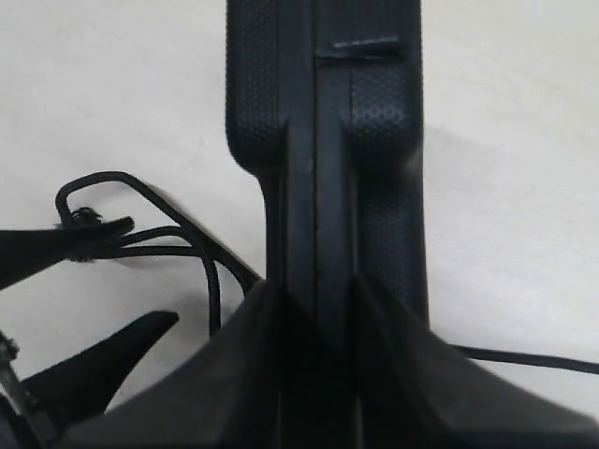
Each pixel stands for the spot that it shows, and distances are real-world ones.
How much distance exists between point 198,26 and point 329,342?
317 mm

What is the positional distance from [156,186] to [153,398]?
0.987 feet

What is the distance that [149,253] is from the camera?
34.3cm

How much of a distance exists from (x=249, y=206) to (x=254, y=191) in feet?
0.038

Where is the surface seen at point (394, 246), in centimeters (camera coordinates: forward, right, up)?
(13.7, 2.8, -1.5)

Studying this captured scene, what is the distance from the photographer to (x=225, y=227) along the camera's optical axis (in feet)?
1.121

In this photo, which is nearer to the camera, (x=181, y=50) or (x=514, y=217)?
(x=514, y=217)

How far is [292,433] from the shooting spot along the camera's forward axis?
0.365 feet

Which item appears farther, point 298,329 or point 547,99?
point 547,99

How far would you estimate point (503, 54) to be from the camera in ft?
1.092

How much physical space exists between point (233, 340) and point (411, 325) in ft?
0.111

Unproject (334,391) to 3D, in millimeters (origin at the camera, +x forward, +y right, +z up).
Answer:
(110, 9, -46)

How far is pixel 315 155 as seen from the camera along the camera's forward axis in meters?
0.117

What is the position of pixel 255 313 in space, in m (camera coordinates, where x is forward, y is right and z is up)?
(0.097, -0.009, -0.024)

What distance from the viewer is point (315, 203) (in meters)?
0.116

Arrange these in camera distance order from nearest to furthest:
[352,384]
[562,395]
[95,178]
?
[352,384], [562,395], [95,178]

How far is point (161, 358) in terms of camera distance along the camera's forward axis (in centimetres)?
33.5

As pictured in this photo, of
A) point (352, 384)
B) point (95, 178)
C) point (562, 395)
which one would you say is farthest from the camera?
point (95, 178)

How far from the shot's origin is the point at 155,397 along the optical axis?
67 millimetres

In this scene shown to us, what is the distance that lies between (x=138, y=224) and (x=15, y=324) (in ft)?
0.390

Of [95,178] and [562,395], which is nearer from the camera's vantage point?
[562,395]

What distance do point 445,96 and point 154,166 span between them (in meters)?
0.223

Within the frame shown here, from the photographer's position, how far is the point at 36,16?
15.08 inches
